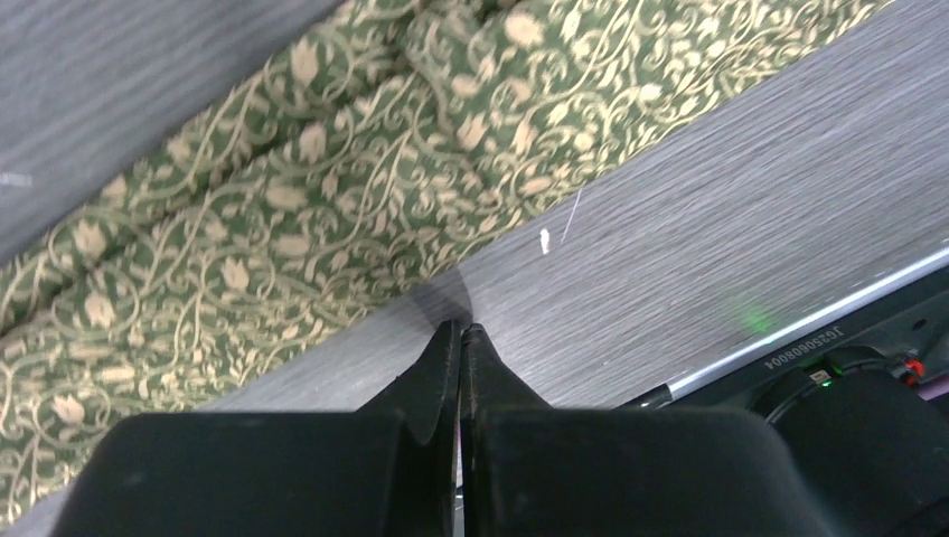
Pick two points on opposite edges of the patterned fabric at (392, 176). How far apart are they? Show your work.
True size ~ 6.1 cm
Edge pixels: (307, 34), (447, 268)
Size in pixels = sqrt((447 - 307)**2 + (268 - 34)**2) = 273 px
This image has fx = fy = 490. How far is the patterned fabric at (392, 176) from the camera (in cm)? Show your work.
Distance from the camera = focal length * true size / size in pixels = 490 * 6.1 / 273 = 10.9 cm
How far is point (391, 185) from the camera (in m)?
0.11
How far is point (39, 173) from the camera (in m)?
0.10
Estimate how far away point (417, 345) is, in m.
0.15
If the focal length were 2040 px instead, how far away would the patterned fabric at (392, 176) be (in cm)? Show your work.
Distance from the camera = focal length * true size / size in pixels = 2040 * 6.1 / 273 = 45.6 cm
